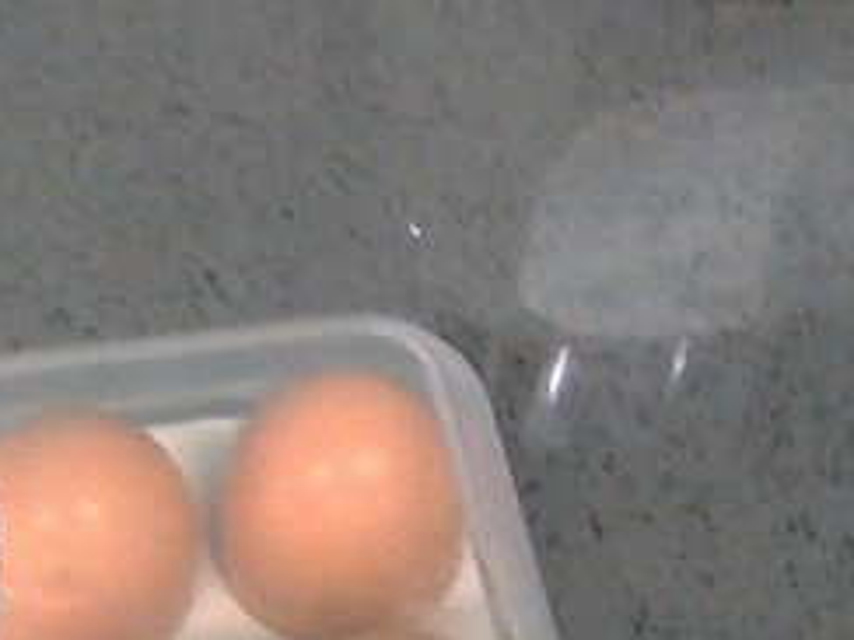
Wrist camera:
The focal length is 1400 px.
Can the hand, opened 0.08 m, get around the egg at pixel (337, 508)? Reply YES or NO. YES.
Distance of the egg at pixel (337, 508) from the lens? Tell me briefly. The camera is 0.207 m from the egg at pixel (337, 508).
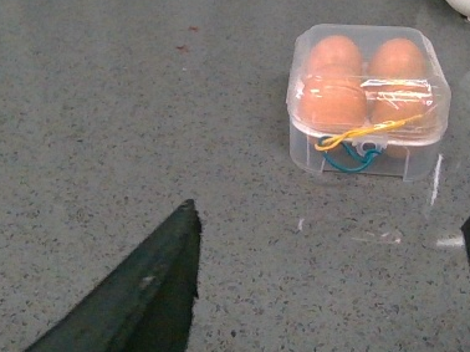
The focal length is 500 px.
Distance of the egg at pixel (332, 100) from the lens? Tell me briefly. The camera is 0.292 m from the egg at pixel (332, 100).
